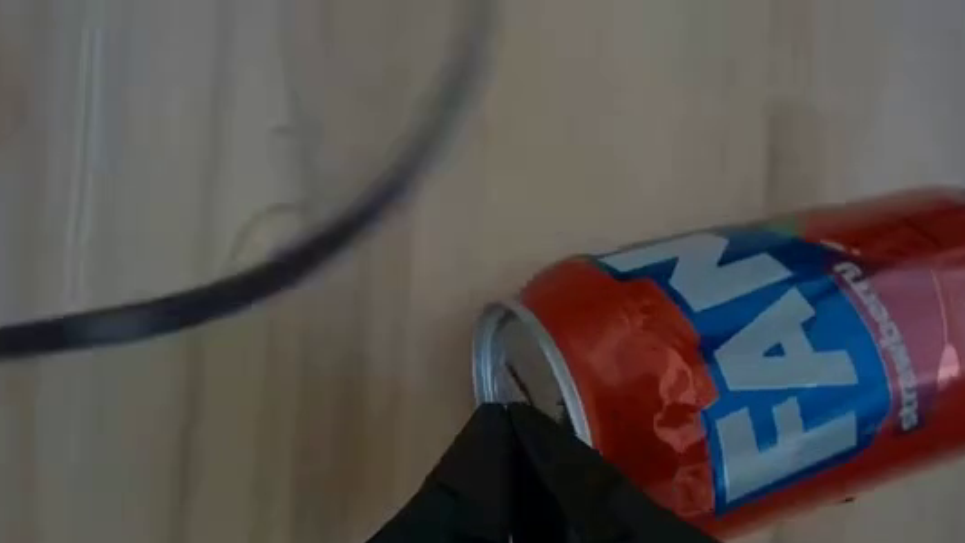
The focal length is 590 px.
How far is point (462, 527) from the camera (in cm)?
6.3
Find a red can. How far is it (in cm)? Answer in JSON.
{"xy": [775, 359], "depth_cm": 10.7}
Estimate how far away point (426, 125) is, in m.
0.152
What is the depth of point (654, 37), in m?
0.171
